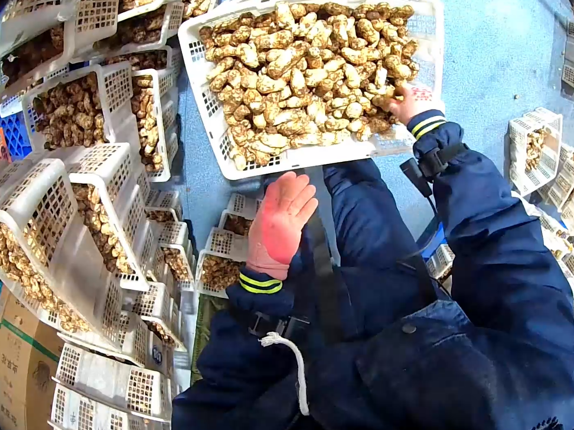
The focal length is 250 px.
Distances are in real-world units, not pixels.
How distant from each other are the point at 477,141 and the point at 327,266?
1110 millimetres

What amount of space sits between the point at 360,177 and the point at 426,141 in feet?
1.08

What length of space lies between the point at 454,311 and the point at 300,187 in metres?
0.27

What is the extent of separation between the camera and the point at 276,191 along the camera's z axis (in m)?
0.35

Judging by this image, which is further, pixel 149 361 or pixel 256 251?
pixel 149 361

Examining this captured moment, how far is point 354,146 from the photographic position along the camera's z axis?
509mm

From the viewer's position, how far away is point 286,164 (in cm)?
52.6

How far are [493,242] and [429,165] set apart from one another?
0.15 metres

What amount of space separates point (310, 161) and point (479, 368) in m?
0.47

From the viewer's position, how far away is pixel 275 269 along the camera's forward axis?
348mm

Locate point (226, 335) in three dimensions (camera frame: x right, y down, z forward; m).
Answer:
(-0.086, 0.162, 0.307)

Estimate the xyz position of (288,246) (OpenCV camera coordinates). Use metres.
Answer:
(0.003, 0.047, 0.376)

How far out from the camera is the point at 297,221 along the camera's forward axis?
392 mm

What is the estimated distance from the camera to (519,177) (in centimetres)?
94.3

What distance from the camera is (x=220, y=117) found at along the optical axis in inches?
18.89

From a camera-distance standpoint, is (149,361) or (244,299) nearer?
(244,299)

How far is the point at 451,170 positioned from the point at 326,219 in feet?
1.48

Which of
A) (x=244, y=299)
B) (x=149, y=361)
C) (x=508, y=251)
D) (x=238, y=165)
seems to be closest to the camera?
(x=508, y=251)

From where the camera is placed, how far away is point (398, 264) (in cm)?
44.0

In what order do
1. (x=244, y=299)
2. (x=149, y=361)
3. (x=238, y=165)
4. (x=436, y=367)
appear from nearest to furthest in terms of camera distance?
(x=436, y=367)
(x=244, y=299)
(x=238, y=165)
(x=149, y=361)

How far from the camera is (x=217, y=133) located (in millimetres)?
474

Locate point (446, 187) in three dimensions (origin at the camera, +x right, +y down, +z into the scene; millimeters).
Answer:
(222, -40, 300)

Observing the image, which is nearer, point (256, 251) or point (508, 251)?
point (508, 251)
